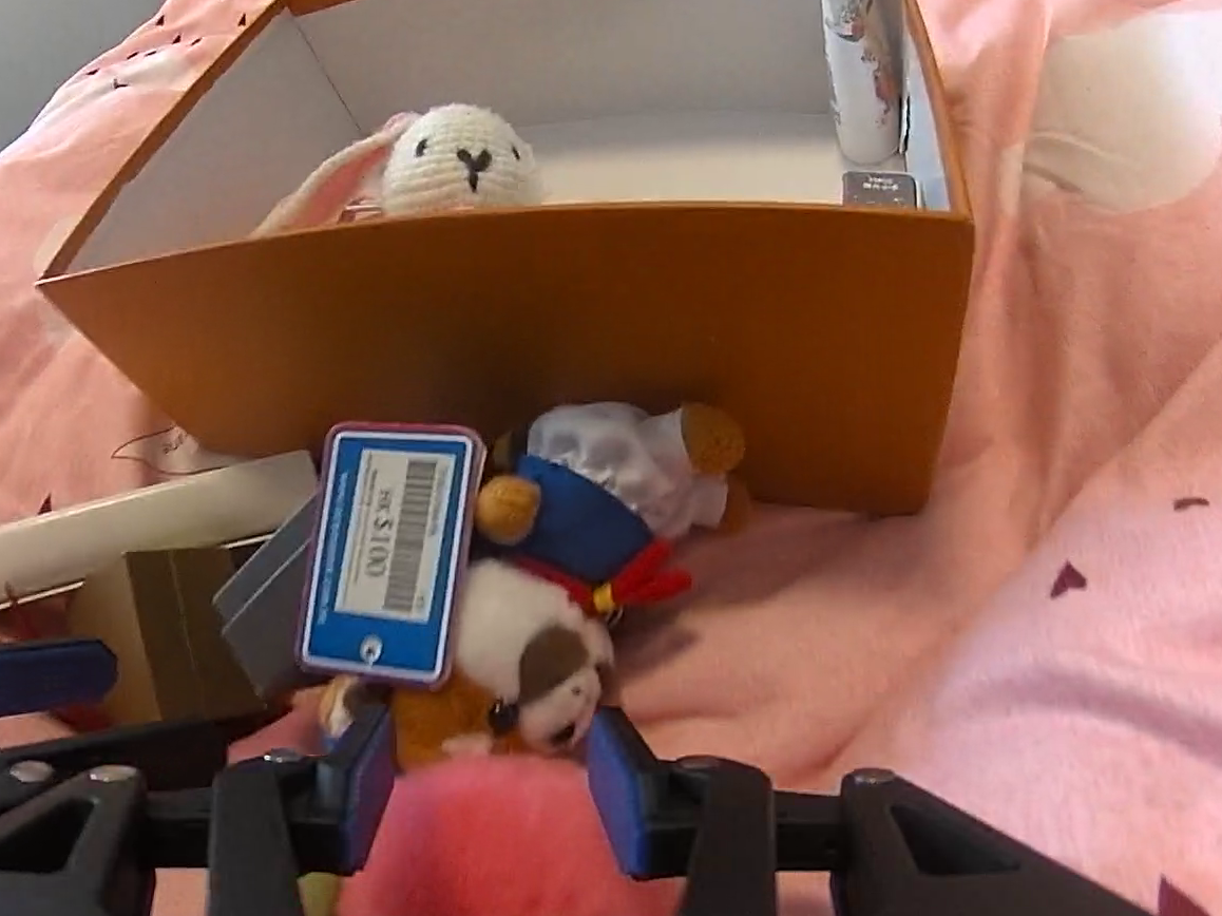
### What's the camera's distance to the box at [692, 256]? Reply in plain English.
Its depth is about 157 mm.

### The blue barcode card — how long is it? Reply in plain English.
I'd guess 60 mm.

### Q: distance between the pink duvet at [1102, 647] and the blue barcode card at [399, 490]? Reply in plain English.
About 164 mm, straight-line.

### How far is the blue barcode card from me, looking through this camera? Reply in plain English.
188 mm or so.

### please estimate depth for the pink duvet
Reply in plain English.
It's roughly 127 mm from the lens.

